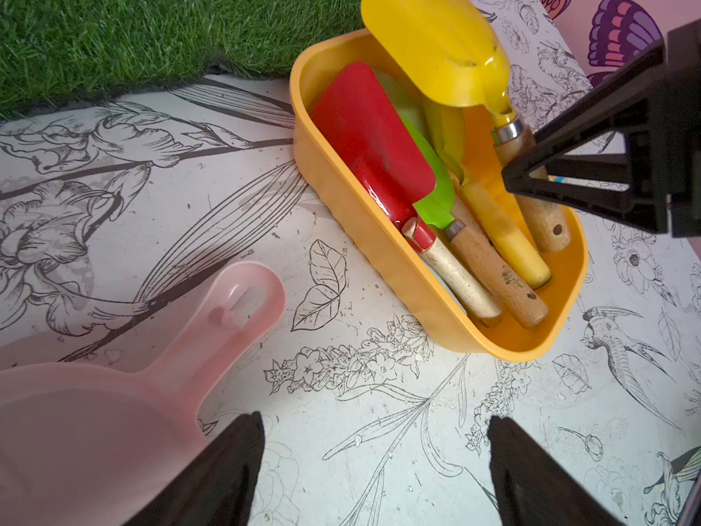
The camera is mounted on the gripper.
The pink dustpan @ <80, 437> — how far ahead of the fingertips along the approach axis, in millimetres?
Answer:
25
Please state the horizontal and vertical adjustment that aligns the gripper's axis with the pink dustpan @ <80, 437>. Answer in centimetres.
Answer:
left by 13.4, down by 3.9
